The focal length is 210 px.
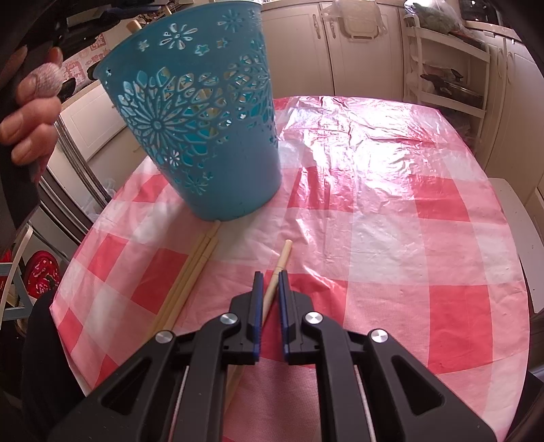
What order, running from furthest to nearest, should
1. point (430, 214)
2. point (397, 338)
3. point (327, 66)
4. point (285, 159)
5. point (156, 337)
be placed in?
point (327, 66)
point (285, 159)
point (430, 214)
point (397, 338)
point (156, 337)

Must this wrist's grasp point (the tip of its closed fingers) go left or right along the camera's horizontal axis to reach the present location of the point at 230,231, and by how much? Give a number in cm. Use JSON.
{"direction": "left", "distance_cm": 3.5}

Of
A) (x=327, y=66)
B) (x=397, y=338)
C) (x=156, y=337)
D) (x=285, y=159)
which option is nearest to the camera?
(x=156, y=337)

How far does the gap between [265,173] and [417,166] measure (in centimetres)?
15.2

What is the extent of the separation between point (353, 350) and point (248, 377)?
0.064m

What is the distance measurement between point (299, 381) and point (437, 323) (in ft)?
0.282

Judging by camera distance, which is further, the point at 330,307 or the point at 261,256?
the point at 261,256

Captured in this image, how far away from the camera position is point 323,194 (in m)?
0.170

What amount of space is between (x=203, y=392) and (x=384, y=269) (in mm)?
118

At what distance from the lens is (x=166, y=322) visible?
0.403 ft

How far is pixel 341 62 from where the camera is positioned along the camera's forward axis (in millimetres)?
724

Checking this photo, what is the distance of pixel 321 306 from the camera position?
0.113m

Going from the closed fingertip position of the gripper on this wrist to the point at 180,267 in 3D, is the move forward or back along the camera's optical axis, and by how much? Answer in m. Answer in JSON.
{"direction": "forward", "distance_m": 0.025}

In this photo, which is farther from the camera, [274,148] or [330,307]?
[274,148]

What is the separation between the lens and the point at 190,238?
6.75 inches

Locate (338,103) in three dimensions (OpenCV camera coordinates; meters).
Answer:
(0.111, -0.206, 0.289)

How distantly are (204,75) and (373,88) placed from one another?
106.4 centimetres

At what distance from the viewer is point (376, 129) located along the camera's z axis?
221 mm

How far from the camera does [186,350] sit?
64 mm

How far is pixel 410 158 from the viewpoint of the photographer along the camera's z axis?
6.90 inches

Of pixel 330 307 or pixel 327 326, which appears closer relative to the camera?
pixel 327 326

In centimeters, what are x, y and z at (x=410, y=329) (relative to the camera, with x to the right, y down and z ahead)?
(7.8, 5.7, 8.8)

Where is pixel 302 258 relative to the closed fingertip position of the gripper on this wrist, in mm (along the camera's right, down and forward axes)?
(19, -16, 7)

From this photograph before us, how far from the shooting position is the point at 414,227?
0.422ft

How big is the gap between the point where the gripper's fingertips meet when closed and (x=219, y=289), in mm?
37

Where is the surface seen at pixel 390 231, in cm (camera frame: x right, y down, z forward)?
(8.5, 0.2, 13.3)

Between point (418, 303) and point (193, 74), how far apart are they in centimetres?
17.9
